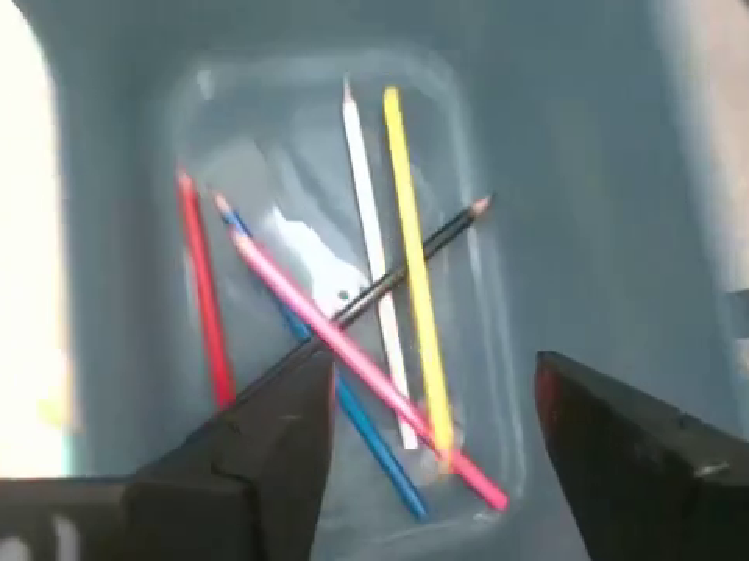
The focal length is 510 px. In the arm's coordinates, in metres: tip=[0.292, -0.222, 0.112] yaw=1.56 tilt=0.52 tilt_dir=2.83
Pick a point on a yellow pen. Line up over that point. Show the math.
Yellow pen: at (433, 366)
Going straight down, the gripper lands at: (365, 361)
Offset right in the picture ~ 0.029 m
Offset up in the picture ~ -0.003 m
Picture right, in the arm's axes = (cos(yaw), sin(yaw)) = (cos(1.56), sin(1.56)) = (0.011, 1.000)
Picture up, in the arm's axes = (-sin(yaw), cos(yaw)) = (-1.000, 0.011)
Move = offset right * picture right + offset up * picture up = 0.029 * (0.011, 1.000) + (-0.003) * (-1.000, 0.011) = (0.003, 0.029) m
New position = tip + move = (0.292, -0.222) + (0.003, 0.029) = (0.295, -0.193) m
Distance to move = sqrt(0.003**2 + 0.029**2) = 0.029 m
Lined up already (within 0.02 m)? 0.029 >= 0.02, so no
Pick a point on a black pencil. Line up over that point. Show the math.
Black pencil: at (459, 223)
Going straight down, the gripper lands at: (365, 361)
Offset right in the picture ~ 0.044 m
Offset up in the picture ~ 0.064 m
Picture right, in the arm's axes = (cos(yaw), sin(yaw)) = (cos(1.56), sin(1.56)) = (0.011, 1.000)
Picture up, in the arm's axes = (-sin(yaw), cos(yaw)) = (-1.000, 0.011)
Move = offset right * picture right + offset up * picture up = 0.044 * (0.011, 1.000) + 0.064 * (-1.000, 0.011) = (-0.064, 0.045) m
New position = tip + move = (0.292, -0.222) + (-0.064, 0.045) = (0.228, -0.177) m
Distance to move = sqrt((-0.064)**2 + 0.045**2) = 0.078 m
Lined up already (within 0.02 m)? 0.078 >= 0.02, so no
